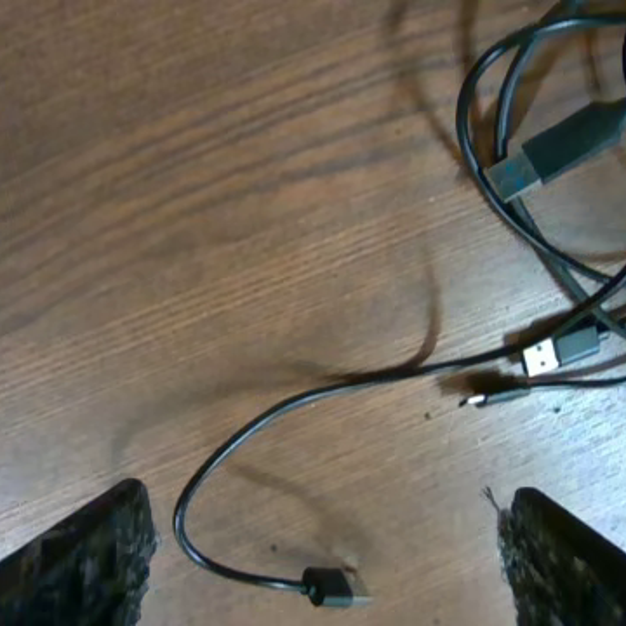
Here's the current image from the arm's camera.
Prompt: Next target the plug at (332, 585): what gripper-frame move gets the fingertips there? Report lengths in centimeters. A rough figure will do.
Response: 0 cm to the left / 11 cm down / 7 cm forward

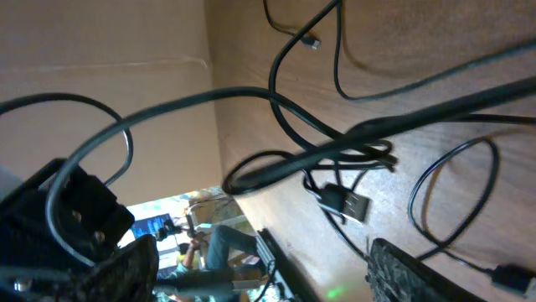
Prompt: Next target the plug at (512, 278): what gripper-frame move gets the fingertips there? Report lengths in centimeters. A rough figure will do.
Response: 15 cm to the right / 7 cm down / 5 cm forward

